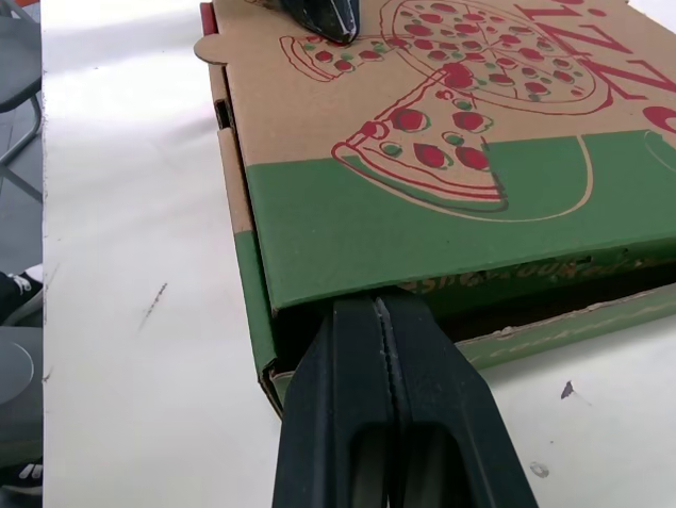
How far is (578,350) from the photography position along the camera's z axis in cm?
15.3

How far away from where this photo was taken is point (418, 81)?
14.7cm

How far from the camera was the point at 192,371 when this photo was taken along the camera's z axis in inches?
5.94

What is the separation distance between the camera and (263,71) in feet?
0.46

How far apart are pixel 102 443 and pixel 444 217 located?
131 mm

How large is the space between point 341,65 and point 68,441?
158mm

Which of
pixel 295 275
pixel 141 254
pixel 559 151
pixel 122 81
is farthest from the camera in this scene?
pixel 122 81

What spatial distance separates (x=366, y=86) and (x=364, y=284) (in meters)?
0.08

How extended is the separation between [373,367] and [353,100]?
0.314ft

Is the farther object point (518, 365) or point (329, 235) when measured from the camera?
point (518, 365)

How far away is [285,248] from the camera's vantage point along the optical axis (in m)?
0.09

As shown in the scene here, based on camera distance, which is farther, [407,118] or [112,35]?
[112,35]

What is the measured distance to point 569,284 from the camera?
0.12 m

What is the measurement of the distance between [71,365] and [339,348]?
0.431 ft

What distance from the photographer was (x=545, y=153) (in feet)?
0.42

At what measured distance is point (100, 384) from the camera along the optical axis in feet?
0.48

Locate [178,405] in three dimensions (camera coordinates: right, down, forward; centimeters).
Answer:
(-5.6, 5.3, 14.3)

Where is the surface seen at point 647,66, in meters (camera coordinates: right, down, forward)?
(0.131, -0.079, 0.173)

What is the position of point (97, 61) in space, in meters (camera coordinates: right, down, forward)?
(-0.169, -0.135, 0.288)

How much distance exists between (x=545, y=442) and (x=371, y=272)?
9.6 cm

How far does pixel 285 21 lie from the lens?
163 mm

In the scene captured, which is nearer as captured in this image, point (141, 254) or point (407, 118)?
point (407, 118)

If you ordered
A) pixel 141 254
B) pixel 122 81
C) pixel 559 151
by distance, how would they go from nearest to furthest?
pixel 559 151, pixel 141 254, pixel 122 81
